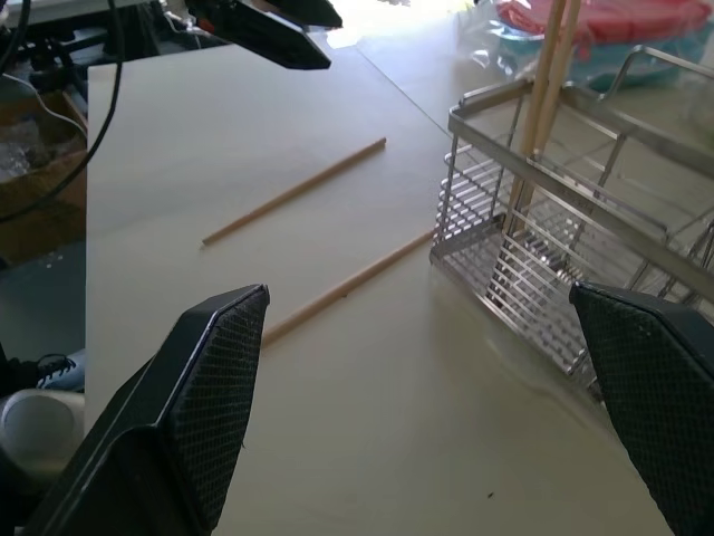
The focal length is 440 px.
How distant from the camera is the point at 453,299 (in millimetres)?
342

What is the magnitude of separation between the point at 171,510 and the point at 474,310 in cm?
29.7

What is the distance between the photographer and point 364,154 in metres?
0.484

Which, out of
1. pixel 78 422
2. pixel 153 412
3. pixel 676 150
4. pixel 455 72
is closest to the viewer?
pixel 153 412

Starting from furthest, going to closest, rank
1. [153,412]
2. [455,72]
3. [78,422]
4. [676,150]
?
[455,72] > [78,422] > [676,150] > [153,412]

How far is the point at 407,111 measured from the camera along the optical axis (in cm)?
55.6

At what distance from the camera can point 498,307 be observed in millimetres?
325

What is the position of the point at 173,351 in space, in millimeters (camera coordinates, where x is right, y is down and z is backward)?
(-28, 13, -68)

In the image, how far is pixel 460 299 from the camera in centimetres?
34.2

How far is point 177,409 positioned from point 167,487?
0.46 inches

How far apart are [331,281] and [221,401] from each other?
28.4 cm

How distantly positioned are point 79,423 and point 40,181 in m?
1.061

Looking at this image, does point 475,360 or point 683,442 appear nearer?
point 683,442

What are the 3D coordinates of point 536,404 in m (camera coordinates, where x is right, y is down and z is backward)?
(0.117, 0.087, -0.280)

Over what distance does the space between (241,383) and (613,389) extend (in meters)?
0.071

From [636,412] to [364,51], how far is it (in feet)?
2.314

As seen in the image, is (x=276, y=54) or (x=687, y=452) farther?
(x=276, y=54)

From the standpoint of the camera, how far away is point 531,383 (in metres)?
0.291

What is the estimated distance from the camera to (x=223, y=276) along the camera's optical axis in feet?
1.180

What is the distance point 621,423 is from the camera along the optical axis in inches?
3.22

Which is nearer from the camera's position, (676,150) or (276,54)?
(676,150)

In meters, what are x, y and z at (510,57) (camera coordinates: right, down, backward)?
(0.200, -0.266, -0.555)

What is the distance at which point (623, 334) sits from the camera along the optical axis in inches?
3.21
